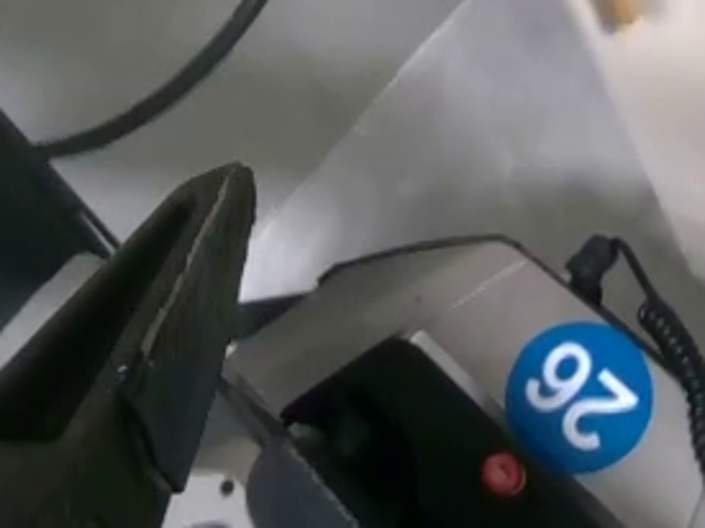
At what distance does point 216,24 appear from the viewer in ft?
2.534

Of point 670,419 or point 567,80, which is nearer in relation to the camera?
point 670,419

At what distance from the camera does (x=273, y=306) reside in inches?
27.56

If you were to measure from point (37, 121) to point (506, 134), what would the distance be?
429 millimetres

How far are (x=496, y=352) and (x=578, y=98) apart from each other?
33.7 centimetres

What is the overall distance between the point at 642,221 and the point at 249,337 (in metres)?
0.372

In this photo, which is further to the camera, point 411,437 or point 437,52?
point 437,52

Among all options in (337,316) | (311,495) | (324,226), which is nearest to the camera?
(311,495)

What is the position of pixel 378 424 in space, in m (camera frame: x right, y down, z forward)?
(0.021, 0.116, 0.620)

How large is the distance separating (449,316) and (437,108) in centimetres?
33.9

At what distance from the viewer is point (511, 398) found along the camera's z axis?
583 mm

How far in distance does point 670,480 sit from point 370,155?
503mm

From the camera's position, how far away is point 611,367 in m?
0.566

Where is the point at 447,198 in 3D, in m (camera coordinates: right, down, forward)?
(0.100, -0.068, 0.863)

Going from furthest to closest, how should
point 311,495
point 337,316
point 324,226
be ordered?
point 324,226
point 337,316
point 311,495

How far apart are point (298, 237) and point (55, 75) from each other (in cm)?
31.9

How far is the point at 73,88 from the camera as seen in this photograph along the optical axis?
0.755m

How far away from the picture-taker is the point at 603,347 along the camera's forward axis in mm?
571

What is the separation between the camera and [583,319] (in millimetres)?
585

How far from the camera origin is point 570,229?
2.573ft

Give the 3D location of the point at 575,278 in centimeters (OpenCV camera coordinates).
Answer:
(16.6, 1.1, 60.0)

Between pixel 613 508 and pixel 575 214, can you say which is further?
pixel 575 214

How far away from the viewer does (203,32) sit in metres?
0.775
